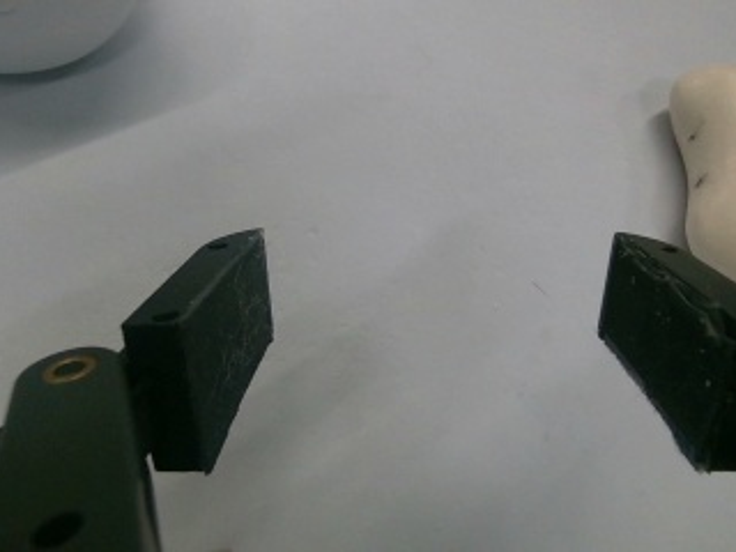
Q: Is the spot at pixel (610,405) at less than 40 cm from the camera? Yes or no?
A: yes
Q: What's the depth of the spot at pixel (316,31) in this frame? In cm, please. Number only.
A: 19.8
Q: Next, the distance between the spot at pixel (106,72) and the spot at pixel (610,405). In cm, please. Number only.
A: 19.9
